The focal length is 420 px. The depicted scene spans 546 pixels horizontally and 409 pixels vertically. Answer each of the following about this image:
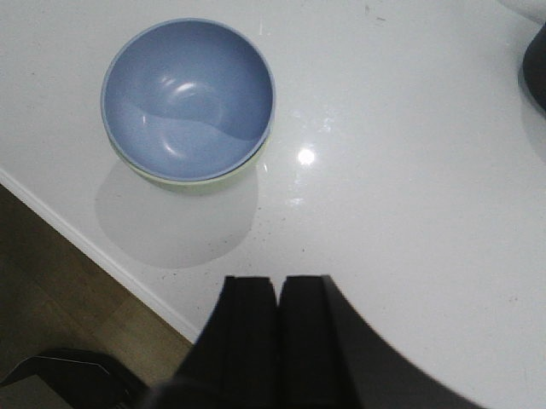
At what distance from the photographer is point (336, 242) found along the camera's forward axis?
0.361 metres

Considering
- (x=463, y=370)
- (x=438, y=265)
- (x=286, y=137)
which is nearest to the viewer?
(x=463, y=370)

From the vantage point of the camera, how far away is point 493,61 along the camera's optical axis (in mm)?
471

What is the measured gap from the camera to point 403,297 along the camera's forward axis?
0.344m

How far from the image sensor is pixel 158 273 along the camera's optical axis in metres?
0.340

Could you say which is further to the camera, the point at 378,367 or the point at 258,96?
the point at 258,96

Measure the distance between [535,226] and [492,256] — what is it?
5.5 centimetres

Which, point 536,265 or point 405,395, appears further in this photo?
point 536,265

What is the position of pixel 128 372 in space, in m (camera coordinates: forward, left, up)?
(0.966, 0.323, -0.407)

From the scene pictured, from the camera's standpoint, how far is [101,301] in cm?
103.8

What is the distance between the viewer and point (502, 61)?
472 mm

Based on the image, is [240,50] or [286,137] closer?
[240,50]

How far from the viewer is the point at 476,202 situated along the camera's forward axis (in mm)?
388

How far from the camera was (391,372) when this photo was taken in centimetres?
7.7

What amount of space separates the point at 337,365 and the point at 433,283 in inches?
11.72

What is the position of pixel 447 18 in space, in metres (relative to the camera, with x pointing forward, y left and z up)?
(0.498, -0.208, 0.207)

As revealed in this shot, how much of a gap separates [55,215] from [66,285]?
791 mm

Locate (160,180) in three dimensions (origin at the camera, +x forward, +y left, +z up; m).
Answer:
(0.313, 0.081, 0.011)

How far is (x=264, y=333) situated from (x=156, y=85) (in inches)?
12.49

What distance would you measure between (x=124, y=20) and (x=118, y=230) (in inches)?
9.71

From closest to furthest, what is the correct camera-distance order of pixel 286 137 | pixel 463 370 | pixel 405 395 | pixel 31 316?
pixel 405 395 < pixel 463 370 < pixel 286 137 < pixel 31 316

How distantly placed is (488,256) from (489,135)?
0.132 meters

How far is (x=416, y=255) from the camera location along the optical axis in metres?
0.361
